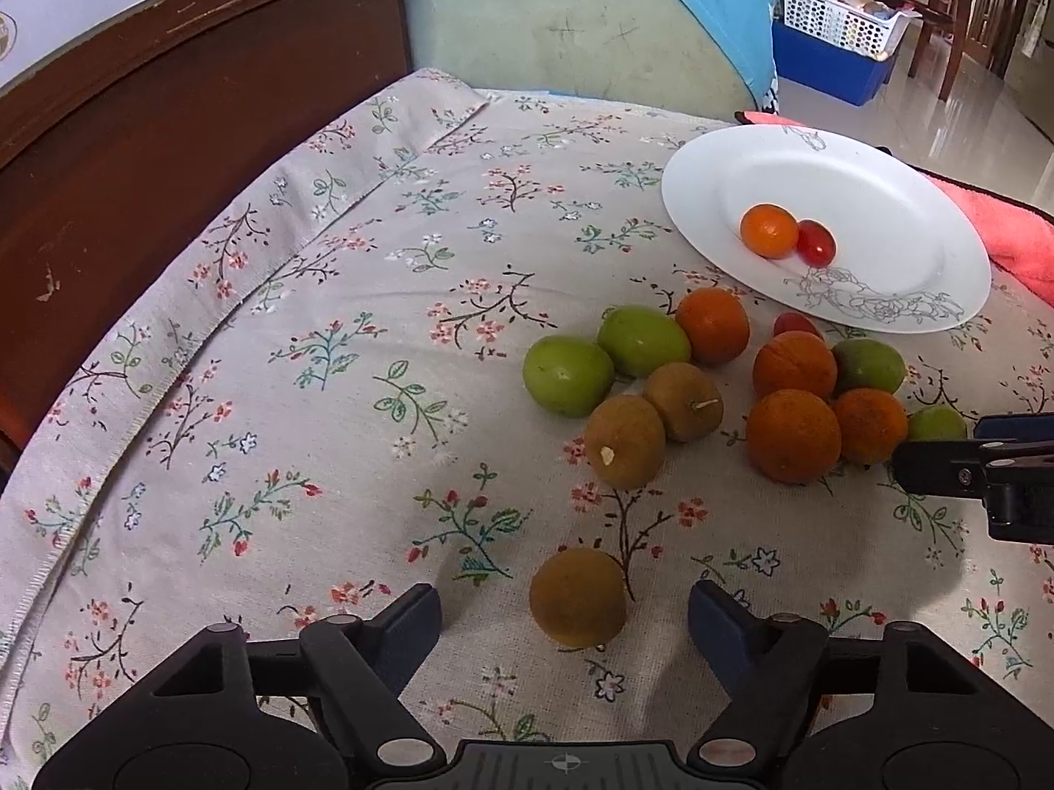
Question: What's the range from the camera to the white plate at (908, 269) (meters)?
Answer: 0.260 meters

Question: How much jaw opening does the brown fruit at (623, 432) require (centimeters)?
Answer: 2.7 centimeters

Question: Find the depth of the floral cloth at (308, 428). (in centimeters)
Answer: 20.6 centimeters

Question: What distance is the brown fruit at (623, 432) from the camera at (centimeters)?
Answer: 17.6 centimeters

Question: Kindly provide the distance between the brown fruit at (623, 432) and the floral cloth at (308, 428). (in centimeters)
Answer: 12.7 centimeters

